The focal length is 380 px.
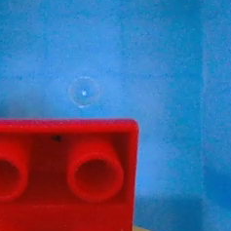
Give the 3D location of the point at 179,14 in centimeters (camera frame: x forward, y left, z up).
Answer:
(21.2, -3.4, 5.5)

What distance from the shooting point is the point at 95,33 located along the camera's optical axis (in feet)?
0.685

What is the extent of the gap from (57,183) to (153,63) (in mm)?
151

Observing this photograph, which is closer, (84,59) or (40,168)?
(40,168)

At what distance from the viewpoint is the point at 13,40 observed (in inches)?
8.05

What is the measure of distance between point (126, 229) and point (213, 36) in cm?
15.0

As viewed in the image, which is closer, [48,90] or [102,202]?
[102,202]

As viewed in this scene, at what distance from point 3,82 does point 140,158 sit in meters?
0.086

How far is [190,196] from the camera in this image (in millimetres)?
213

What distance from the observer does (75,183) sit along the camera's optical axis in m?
0.064

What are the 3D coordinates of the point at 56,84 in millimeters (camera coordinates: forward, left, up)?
(207, 33, 17)

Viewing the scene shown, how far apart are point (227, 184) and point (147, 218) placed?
49 millimetres

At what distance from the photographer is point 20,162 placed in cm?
6.2

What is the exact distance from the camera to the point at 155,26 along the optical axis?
0.693 ft

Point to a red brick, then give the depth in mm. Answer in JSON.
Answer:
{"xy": [49, 202], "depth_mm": 67}

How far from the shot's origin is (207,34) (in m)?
0.208

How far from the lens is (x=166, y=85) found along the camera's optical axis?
212 mm
